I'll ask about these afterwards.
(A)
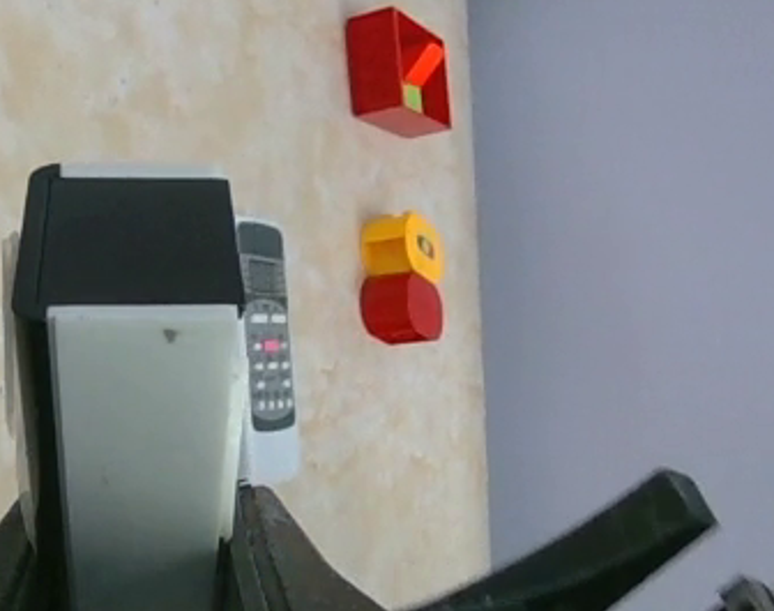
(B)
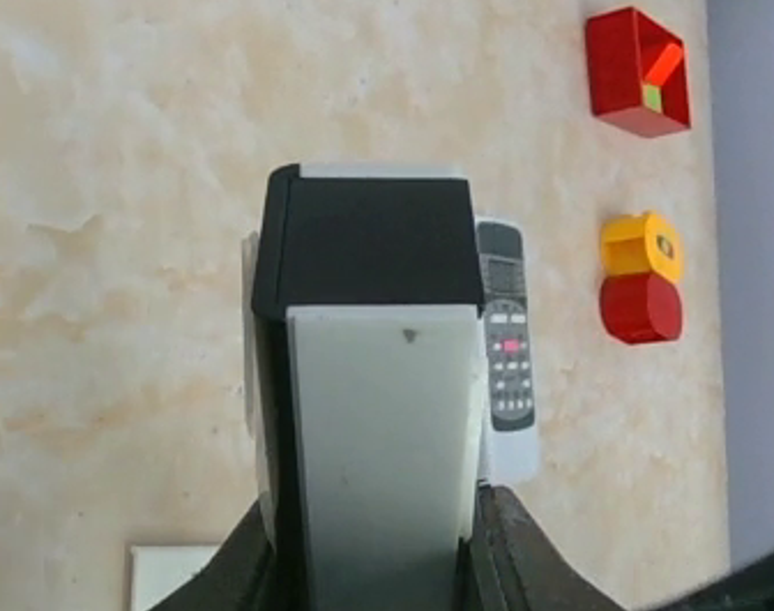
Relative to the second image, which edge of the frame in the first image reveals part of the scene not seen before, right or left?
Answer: right
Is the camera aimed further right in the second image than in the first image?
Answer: no
